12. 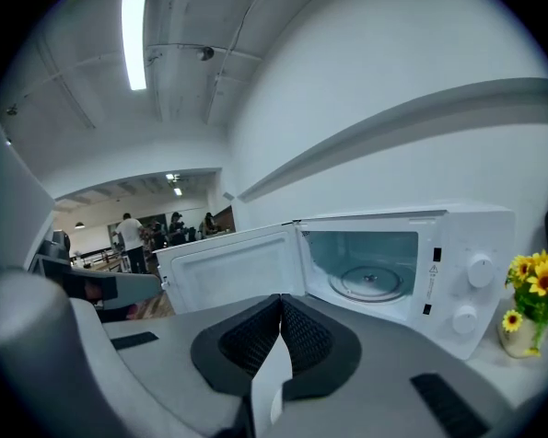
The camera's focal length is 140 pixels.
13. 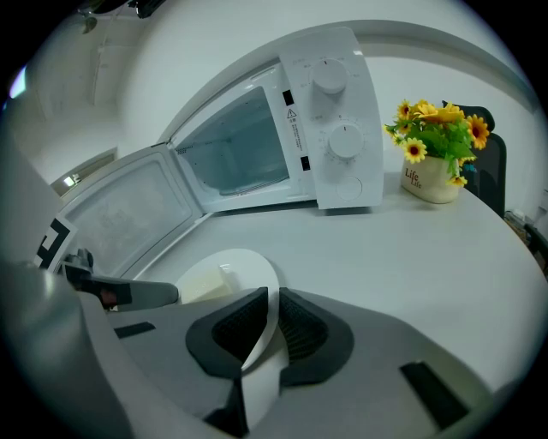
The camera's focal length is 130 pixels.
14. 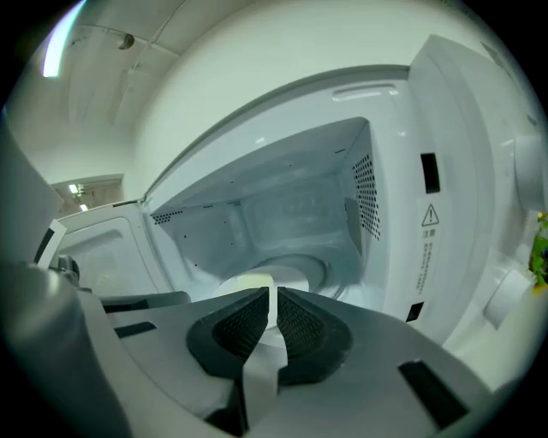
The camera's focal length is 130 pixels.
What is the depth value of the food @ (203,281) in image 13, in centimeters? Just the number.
13.3
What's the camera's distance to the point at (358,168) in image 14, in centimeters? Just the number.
10.2
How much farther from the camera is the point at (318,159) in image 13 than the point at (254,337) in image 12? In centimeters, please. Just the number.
8.2
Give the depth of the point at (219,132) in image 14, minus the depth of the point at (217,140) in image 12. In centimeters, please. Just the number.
-250.1
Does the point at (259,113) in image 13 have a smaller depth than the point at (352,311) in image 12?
no
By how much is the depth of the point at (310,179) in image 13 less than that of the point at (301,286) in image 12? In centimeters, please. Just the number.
18.7
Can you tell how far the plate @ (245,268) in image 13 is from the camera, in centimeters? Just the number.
14.6
